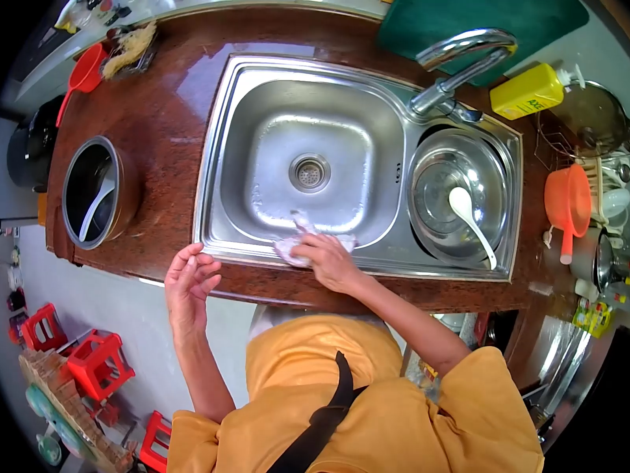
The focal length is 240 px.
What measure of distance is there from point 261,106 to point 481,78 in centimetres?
54.0

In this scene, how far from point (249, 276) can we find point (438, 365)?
0.36m

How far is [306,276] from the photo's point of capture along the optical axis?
441 millimetres

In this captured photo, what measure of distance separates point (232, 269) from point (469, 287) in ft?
1.67

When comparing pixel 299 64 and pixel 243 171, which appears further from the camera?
pixel 243 171

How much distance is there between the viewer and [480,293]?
0.47 meters

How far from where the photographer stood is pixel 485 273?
492 mm

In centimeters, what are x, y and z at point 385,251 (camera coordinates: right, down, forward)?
(14.1, 2.9, 47.1)

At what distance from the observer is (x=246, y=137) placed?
22.12 inches

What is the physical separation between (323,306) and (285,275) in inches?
3.88

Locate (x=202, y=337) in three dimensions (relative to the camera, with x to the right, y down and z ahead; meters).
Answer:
(-0.157, 0.136, 0.287)

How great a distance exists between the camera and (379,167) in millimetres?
589

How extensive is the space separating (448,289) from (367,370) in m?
0.28

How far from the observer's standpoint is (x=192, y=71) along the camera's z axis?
1.269 ft

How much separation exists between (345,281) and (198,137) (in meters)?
0.38

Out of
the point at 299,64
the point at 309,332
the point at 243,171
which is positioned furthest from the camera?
the point at 243,171

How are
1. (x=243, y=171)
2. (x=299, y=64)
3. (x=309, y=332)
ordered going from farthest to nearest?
(x=243, y=171) > (x=299, y=64) > (x=309, y=332)

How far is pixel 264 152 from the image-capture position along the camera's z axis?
2.013 feet

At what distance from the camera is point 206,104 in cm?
39.8

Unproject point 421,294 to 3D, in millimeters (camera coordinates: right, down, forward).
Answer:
(217, 119, 455)

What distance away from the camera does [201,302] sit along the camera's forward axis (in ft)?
1.04
